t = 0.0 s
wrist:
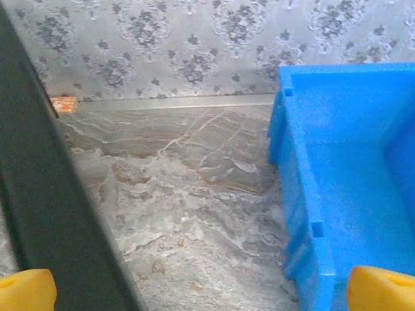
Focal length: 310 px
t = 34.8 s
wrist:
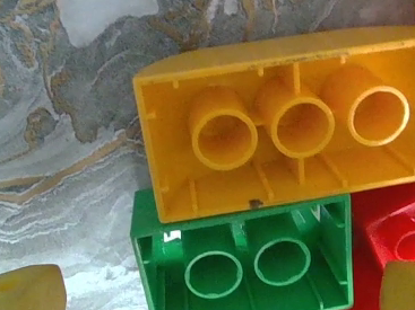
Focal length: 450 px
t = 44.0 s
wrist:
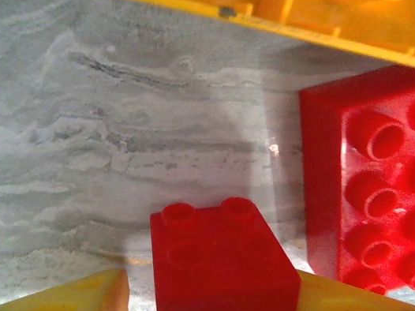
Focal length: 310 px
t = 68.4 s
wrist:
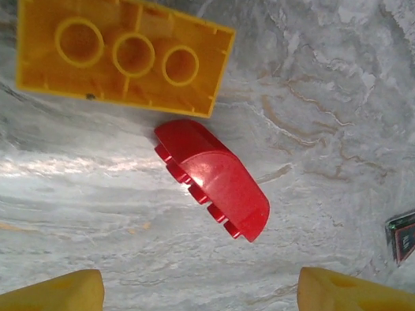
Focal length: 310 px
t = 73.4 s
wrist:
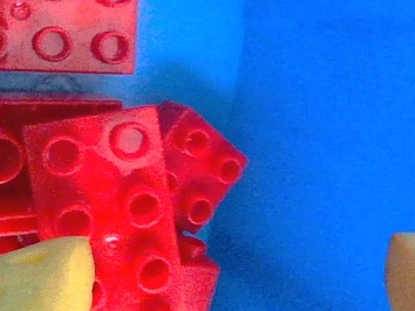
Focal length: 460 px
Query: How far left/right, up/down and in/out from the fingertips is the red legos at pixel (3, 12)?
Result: The move is 2.3 in to the left, 1.5 in up and 1.7 in forward.
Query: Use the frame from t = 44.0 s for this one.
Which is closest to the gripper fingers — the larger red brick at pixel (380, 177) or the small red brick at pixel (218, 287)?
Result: The answer is the small red brick.
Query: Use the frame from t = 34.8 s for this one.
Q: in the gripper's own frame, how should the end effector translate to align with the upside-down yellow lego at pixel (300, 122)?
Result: I'd say 0.7 in to the right and 1.2 in up.
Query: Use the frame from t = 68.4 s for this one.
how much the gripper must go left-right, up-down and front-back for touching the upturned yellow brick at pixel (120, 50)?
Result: Shift 1.0 in to the left, 2.5 in up and 1.4 in forward.
